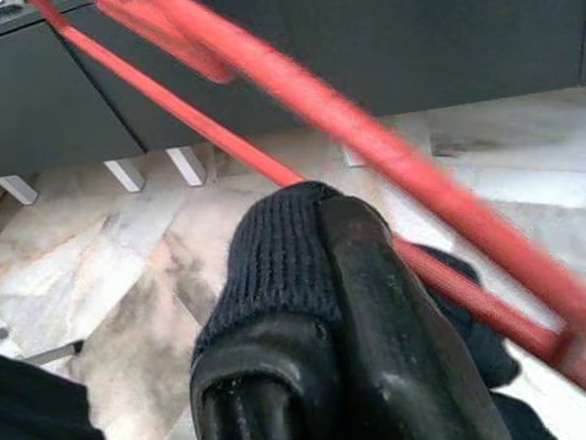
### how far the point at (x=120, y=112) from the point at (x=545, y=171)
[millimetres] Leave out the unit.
773

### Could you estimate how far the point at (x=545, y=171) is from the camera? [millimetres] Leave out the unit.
893

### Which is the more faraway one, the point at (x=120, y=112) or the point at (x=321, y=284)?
point at (x=120, y=112)

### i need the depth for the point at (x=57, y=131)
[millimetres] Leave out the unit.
965

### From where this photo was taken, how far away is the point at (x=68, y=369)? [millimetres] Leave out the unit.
996

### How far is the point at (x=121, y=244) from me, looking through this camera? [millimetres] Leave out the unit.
1147

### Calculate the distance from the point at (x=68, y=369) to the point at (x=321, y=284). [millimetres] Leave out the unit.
1082

